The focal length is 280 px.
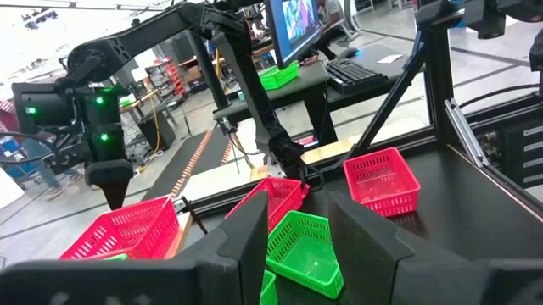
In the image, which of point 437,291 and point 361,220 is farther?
point 361,220

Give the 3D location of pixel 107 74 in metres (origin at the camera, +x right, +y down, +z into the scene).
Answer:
(-0.266, -0.128, 0.437)

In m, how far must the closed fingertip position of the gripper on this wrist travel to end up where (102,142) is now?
0.43

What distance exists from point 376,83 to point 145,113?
374.1cm

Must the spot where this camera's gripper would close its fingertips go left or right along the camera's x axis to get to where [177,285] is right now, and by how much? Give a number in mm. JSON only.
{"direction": "left", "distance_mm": 22}

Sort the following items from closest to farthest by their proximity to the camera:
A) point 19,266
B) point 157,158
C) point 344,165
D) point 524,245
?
1. point 19,266
2. point 524,245
3. point 344,165
4. point 157,158

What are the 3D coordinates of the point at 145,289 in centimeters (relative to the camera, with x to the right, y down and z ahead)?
(-1.6, 1.7, 3.4)

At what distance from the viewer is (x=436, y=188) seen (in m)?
0.56

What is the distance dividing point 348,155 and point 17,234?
402.2cm

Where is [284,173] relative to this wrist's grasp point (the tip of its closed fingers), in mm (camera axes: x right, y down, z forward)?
(17, 26, 563)

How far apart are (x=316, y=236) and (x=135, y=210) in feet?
1.10

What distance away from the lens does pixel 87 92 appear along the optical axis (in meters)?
0.42

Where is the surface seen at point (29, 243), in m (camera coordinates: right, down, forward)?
(-2.506, 0.910, 2.792)

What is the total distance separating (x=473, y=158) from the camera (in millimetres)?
564

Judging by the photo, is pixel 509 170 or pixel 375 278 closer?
pixel 375 278

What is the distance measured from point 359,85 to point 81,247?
0.89 metres

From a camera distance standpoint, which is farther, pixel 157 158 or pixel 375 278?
pixel 157 158

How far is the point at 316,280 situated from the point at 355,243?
0.38 m

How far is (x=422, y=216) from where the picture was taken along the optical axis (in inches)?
20.18

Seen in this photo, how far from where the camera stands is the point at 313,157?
788 mm

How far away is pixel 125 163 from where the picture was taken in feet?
1.46

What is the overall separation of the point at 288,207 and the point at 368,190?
0.18 m

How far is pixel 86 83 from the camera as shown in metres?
0.43

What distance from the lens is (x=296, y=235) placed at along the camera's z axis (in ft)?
1.80

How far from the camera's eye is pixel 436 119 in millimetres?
635

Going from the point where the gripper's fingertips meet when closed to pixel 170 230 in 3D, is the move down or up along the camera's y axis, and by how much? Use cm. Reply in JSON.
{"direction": "down", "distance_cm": 10.8}

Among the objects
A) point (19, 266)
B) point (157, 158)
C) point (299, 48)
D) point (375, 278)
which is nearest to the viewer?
point (19, 266)
